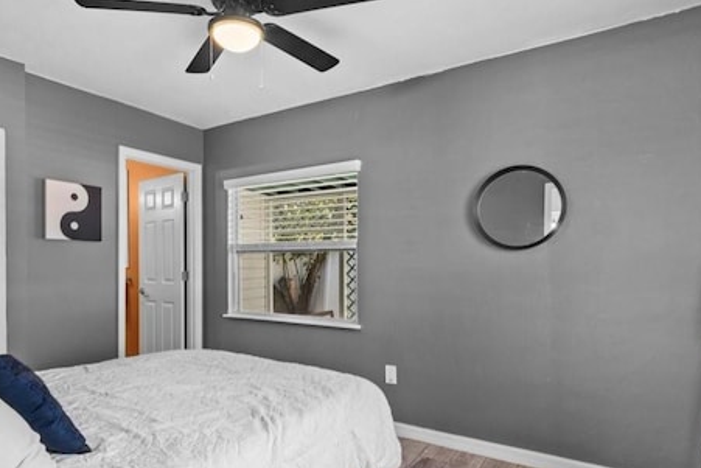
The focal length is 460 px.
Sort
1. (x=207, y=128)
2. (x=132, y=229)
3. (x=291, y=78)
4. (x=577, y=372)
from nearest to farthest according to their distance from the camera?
1. (x=577, y=372)
2. (x=291, y=78)
3. (x=207, y=128)
4. (x=132, y=229)

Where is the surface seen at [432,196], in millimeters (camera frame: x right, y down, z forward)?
(539, -242, 3248)

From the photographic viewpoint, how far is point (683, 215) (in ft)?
8.49

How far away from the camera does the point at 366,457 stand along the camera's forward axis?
1955 millimetres

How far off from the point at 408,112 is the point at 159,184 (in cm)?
251

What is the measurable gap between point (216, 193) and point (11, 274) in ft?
6.03

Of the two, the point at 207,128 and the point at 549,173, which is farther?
the point at 207,128

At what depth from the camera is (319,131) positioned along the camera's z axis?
371 cm

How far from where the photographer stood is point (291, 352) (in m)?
3.72

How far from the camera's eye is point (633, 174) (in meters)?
2.70

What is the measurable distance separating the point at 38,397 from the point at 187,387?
80 cm

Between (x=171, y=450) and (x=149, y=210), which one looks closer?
(x=171, y=450)

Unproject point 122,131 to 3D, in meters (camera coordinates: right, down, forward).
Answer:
(-1.81, -0.81, 3.55)

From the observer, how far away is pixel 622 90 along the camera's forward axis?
2.76 m

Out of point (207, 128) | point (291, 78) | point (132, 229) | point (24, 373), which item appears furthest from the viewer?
point (132, 229)

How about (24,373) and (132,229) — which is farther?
(132,229)

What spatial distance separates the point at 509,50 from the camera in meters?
3.00

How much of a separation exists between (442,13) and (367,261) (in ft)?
5.43

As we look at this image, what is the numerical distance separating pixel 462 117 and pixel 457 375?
168cm

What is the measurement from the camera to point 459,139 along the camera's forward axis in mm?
3179

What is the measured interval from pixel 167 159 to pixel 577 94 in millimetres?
3043

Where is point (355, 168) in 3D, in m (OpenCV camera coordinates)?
(0.02, -0.48, 3.52)

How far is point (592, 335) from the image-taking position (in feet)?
8.95
